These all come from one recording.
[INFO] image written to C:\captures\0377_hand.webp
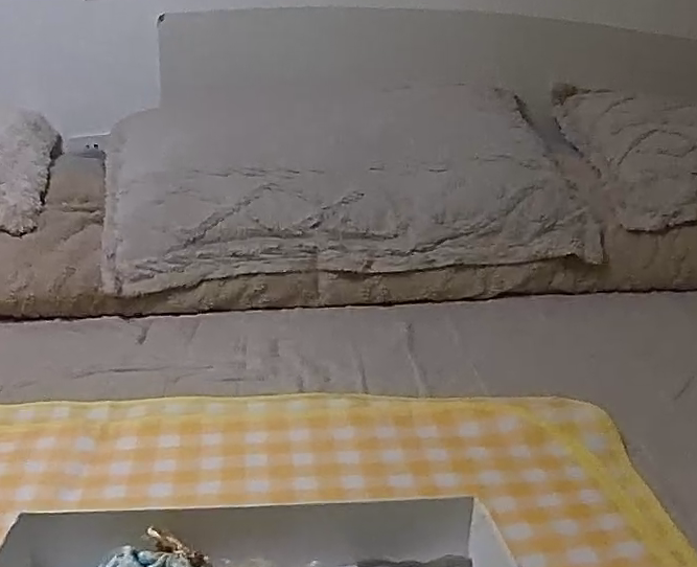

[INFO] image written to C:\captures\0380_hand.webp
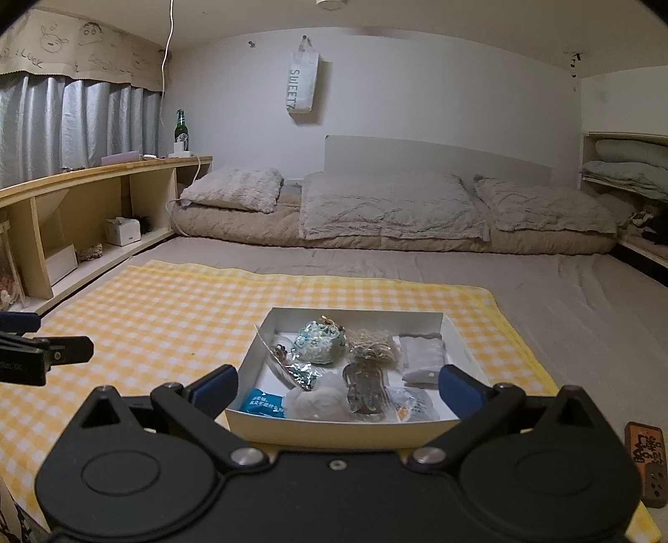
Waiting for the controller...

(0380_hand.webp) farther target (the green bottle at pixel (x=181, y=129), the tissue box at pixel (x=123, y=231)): green bottle
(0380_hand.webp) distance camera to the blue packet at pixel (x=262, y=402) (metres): 0.363
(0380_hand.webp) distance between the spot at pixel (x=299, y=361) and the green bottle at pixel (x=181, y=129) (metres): 1.360
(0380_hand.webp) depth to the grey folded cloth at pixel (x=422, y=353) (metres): 0.469
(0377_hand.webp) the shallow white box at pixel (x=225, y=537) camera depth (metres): 0.494
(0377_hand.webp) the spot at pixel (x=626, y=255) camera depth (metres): 1.098
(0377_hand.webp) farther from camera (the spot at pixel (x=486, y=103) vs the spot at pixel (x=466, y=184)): spot at pixel (x=486, y=103)
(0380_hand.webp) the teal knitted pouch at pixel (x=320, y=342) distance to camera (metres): 0.473
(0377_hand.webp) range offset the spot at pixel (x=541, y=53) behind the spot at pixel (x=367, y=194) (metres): 0.297
